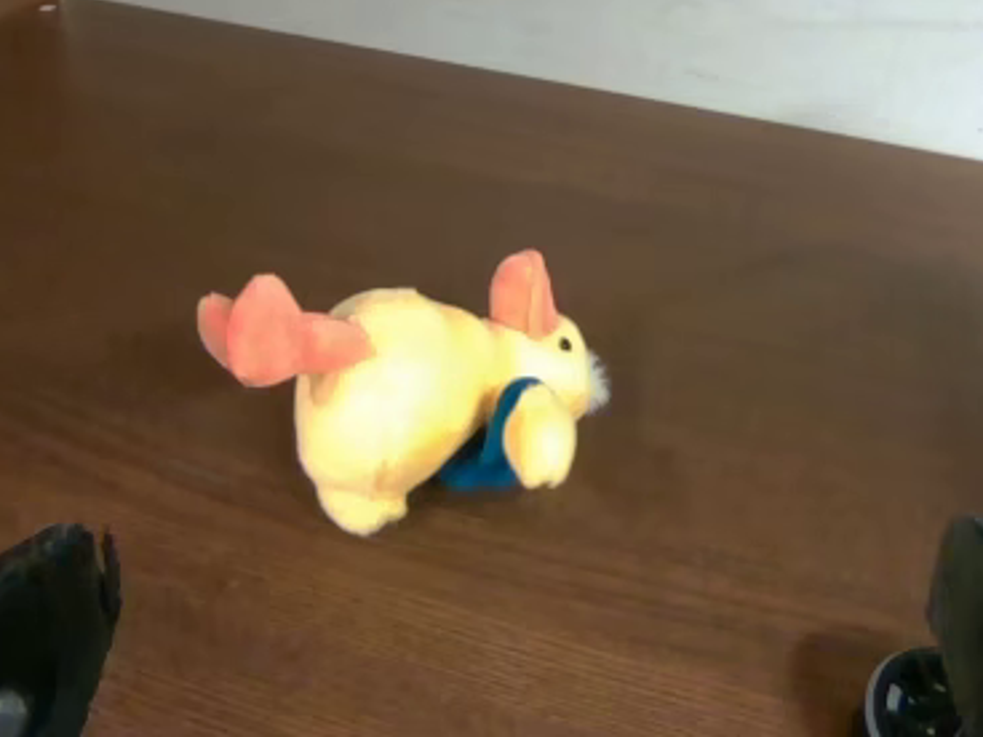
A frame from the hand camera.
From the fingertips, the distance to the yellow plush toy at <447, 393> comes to 0.186m.
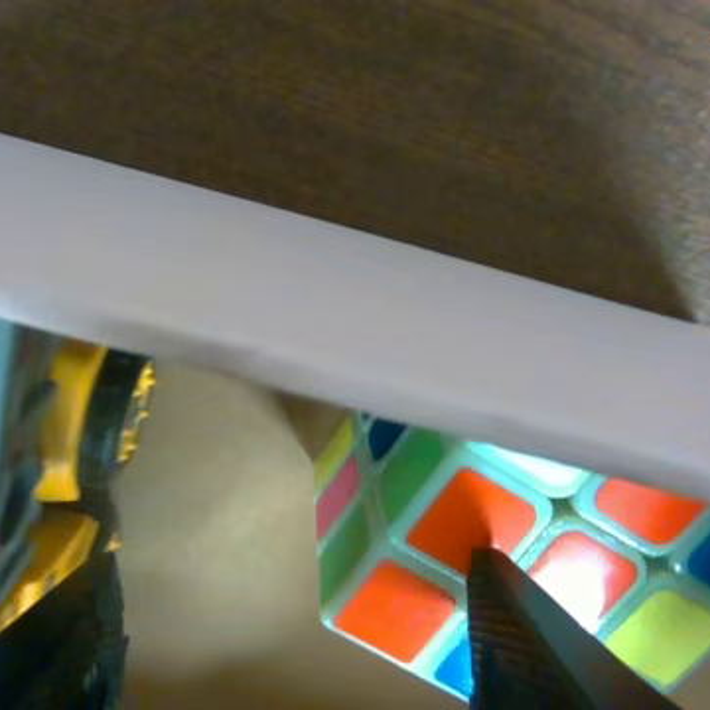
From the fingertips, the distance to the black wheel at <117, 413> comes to 0.046m.
